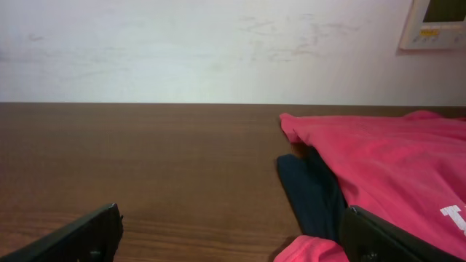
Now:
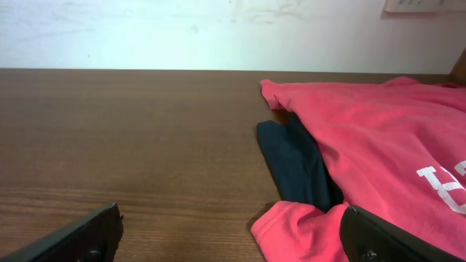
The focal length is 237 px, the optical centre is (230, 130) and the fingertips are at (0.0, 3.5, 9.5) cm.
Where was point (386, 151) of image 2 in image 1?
[407, 188]
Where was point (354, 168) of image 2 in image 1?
[374, 204]
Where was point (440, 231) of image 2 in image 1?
out of view
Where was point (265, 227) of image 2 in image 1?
[286, 261]
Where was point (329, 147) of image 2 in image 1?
[348, 182]
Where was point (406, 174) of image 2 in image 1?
[430, 212]
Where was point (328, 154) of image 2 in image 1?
[347, 189]
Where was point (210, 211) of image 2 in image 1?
[233, 243]
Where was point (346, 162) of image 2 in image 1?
[367, 198]
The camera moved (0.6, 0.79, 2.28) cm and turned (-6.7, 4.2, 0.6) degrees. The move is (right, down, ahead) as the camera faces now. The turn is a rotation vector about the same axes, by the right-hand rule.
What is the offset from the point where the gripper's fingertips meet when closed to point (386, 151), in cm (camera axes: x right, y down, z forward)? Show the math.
Match in image 1: (407, 188)
Lens distortion: small
Without the rotation = (407, 188) rotated by (6.7, -4.2, -0.6) degrees = (379, 156)
Shift in x = 379 - 386 = -7 px, too small to triangulate
Depth: about 28.6 cm
Right of the camera: about 19.0 cm
Down from the camera: about 2.6 cm
From the fingertips = (right, down, depth) - fingertips = (19.0, 2.6, 28.6) - (0.0, 3.5, 9.5) = (19.0, -0.9, 19.1) cm
Is that point where the fingertips would close? no
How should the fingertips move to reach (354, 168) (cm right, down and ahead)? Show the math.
Match in image 1: (374, 204)
Lens distortion: small
Without the rotation = (374, 204) rotated by (6.7, -4.2, -0.6) degrees = (348, 171)
Shift in x = 348 - 354 = -6 px, too small to triangulate
Depth: about 27.6 cm
Right of the camera = (x - centre x) * depth / focal length = (354 - 230) * 27.6 / 237 = 14.4 cm
Down from the camera = (y - centre y) * depth / focal length = (168 - 130) * 27.6 / 237 = 4.4 cm
From the fingertips = (right, down, depth) - fingertips = (14.4, 4.4, 27.6) - (0.0, 3.5, 9.5) = (14.4, 0.9, 18.1) cm
Is that point where the fingertips would close? no
